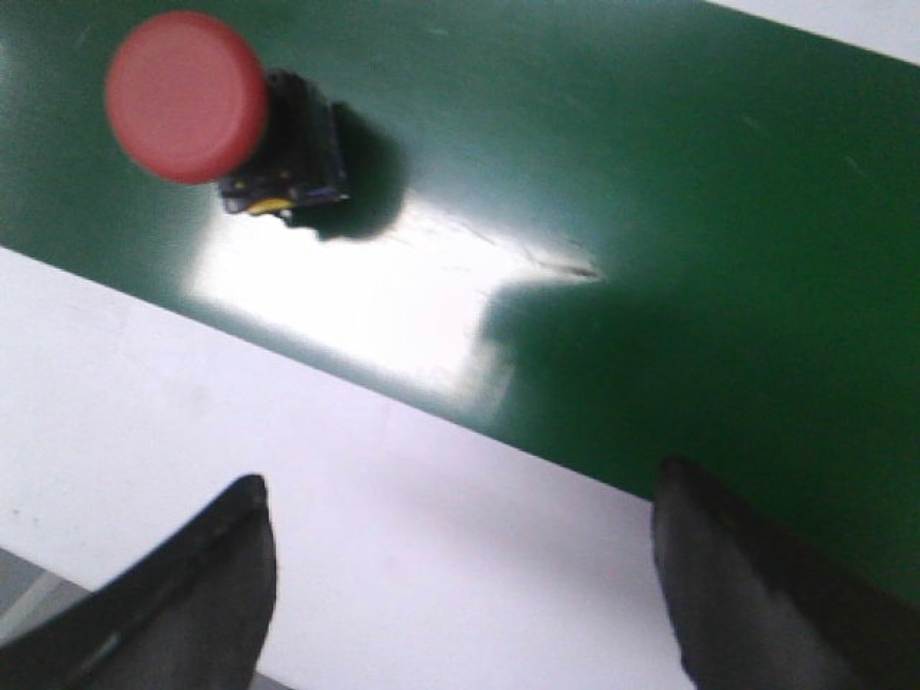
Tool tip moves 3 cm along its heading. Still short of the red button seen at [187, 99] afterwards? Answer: Yep
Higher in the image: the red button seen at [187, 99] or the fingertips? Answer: The red button seen at [187, 99]
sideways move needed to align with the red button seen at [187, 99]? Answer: 6.2 cm left
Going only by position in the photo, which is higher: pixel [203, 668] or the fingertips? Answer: The fingertips
